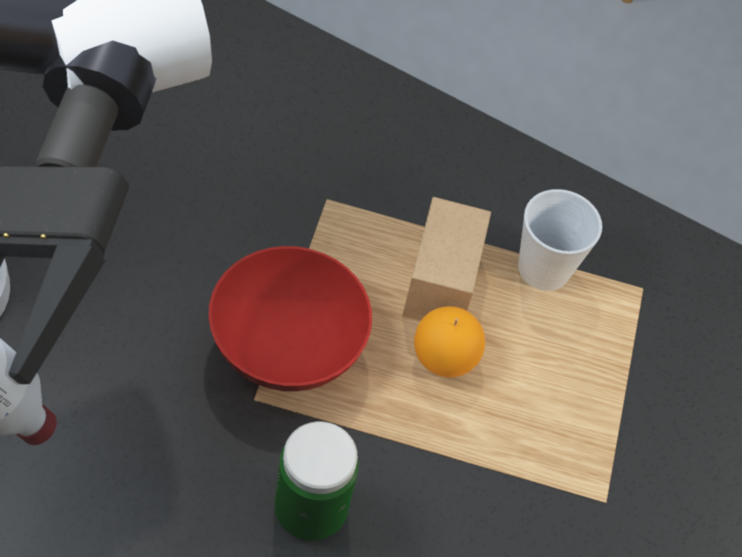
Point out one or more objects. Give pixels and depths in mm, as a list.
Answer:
- cup (557, 230): 1406 mm
- box (447, 258): 1318 mm

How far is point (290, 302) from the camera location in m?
1.347

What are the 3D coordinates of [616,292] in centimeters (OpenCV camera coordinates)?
(27.1, 1.5, 141.1)

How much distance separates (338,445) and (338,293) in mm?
235

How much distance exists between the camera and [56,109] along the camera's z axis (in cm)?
146.6

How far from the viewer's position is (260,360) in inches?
51.51

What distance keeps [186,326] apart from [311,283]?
0.137 meters

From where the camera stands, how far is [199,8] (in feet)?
3.388

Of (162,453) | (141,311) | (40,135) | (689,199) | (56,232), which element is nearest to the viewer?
(56,232)

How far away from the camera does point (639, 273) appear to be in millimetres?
1430

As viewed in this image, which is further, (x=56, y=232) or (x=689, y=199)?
(x=689, y=199)

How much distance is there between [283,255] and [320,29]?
38.1cm

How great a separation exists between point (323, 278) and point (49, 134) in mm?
409

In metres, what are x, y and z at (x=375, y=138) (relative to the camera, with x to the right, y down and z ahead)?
(0.005, -0.164, 1.495)

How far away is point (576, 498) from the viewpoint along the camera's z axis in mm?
1270

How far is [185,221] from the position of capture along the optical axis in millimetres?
1400

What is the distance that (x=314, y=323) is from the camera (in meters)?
1.340

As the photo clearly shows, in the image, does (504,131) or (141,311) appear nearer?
(141,311)
